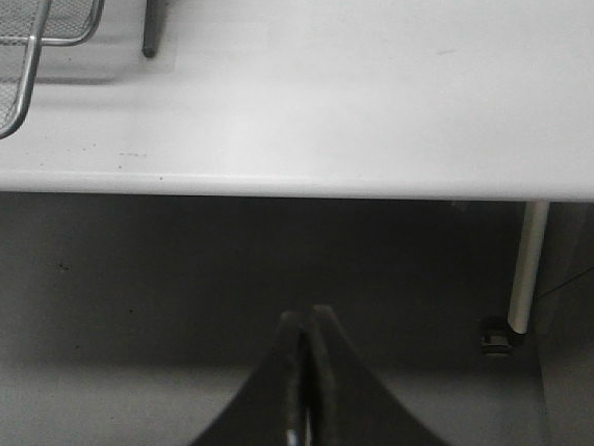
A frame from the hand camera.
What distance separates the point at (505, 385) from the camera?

105.4 cm.

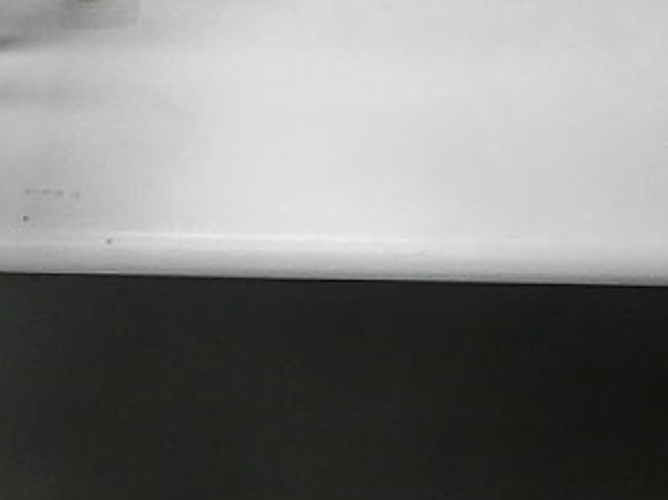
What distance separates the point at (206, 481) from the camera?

112.1 cm.

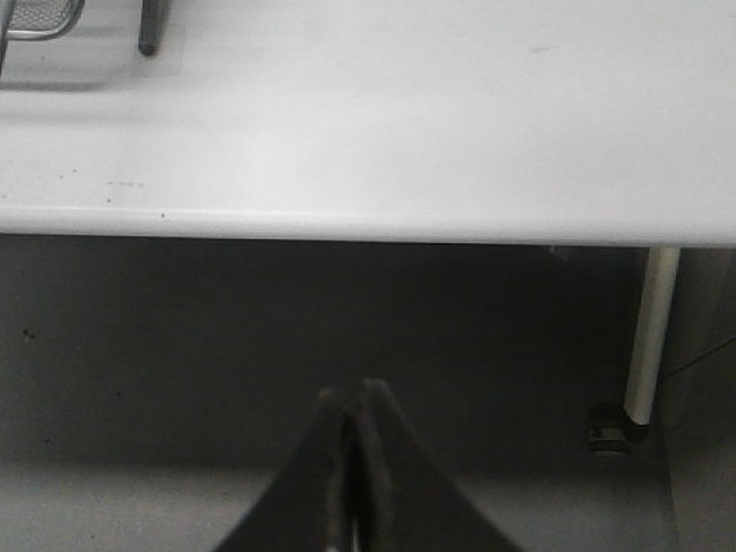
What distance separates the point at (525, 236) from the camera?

38.3 cm.

